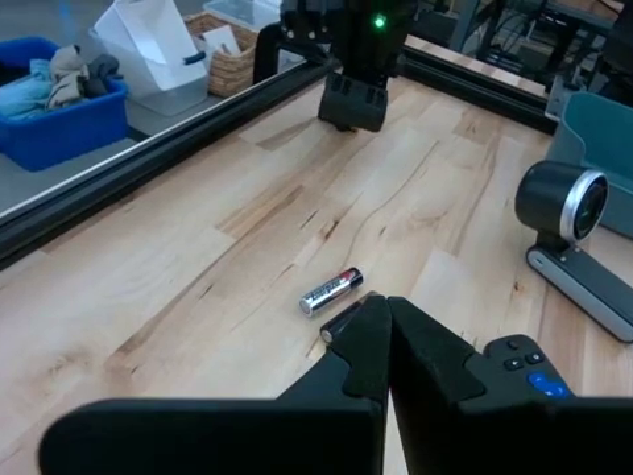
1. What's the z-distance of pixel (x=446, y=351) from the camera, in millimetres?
Approximately 72 millimetres.
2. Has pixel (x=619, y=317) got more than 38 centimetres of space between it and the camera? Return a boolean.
False
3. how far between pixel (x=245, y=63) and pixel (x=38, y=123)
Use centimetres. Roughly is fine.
Approximately 96 centimetres.
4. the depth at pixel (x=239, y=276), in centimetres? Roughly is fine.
Approximately 30 centimetres.
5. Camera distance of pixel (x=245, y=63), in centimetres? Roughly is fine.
Approximately 210 centimetres.
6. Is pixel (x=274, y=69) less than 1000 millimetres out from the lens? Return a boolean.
True
